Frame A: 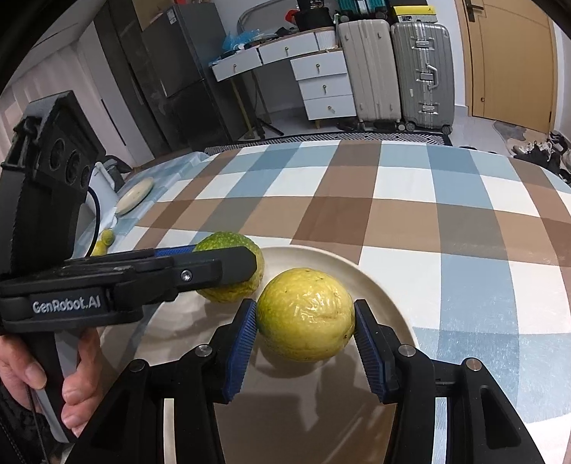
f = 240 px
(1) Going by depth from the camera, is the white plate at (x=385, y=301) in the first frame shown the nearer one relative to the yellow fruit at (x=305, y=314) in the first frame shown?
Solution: nope
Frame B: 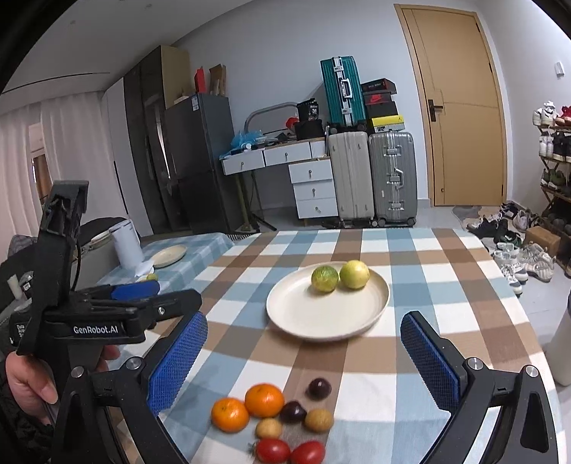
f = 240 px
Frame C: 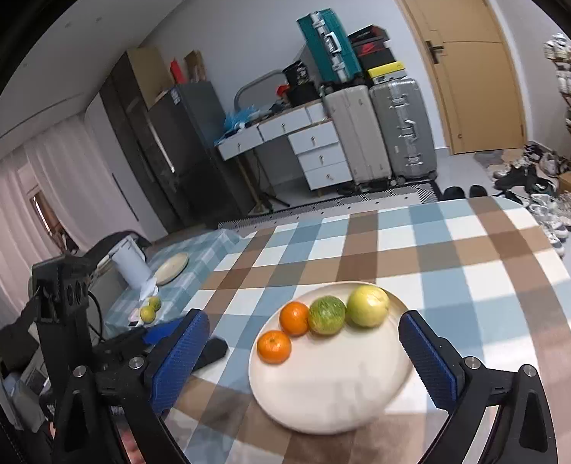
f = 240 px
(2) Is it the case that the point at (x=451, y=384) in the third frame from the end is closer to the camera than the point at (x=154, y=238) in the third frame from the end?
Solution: yep
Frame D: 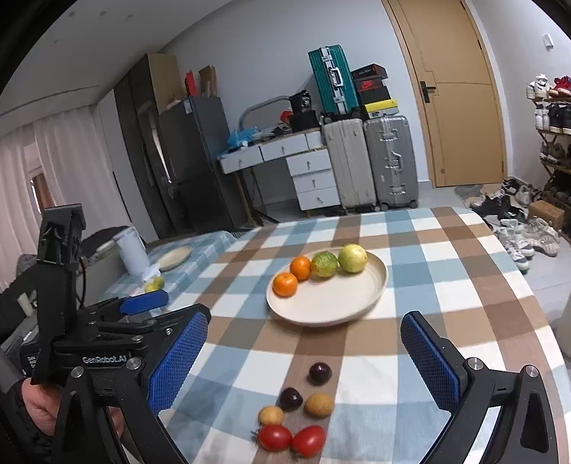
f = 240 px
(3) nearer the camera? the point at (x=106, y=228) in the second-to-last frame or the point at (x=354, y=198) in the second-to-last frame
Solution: the point at (x=354, y=198) in the second-to-last frame
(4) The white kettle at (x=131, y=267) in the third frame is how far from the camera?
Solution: 943 mm
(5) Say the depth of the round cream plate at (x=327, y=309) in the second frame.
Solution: 356 mm
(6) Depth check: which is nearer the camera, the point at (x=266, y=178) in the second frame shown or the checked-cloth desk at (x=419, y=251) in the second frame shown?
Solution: the checked-cloth desk at (x=419, y=251) in the second frame shown
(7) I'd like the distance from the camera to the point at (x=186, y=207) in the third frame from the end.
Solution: 2375 mm
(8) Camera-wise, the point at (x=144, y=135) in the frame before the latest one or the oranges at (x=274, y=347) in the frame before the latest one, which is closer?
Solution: the oranges at (x=274, y=347) in the frame before the latest one
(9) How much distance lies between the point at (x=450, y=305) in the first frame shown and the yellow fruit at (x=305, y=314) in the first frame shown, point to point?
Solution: 108 mm
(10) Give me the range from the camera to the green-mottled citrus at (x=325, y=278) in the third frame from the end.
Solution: 379 mm
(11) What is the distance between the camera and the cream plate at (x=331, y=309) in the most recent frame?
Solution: 329 mm
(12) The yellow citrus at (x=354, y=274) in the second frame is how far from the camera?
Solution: 371 mm
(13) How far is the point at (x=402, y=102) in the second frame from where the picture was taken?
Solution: 1754 mm
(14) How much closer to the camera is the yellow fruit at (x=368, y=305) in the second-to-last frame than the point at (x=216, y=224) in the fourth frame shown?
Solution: 2130 mm
